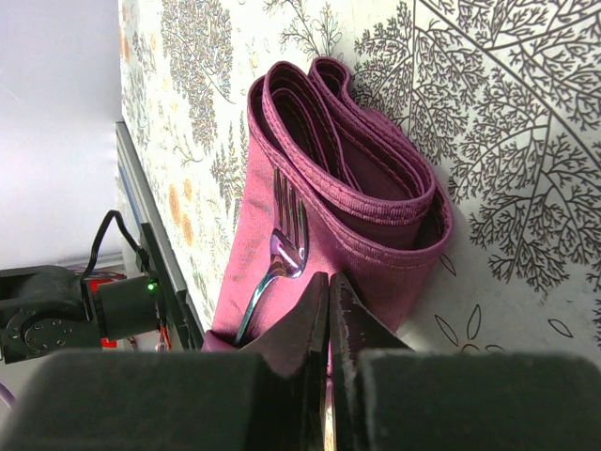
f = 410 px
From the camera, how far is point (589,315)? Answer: Along the camera's viewing axis, point (589,315) is 8.0 cm out.
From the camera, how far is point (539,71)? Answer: Along the camera's viewing axis, point (539,71) is 8.2 cm out.
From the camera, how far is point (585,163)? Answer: Along the camera's viewing axis, point (585,163) is 7.6 cm out.
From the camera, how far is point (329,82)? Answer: Along the camera's viewing axis, point (329,82) is 13.9 cm out.
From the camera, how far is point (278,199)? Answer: Along the camera's viewing axis, point (278,199) is 15.9 cm out.
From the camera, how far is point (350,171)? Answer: Along the camera's viewing axis, point (350,171) is 12.9 cm out.
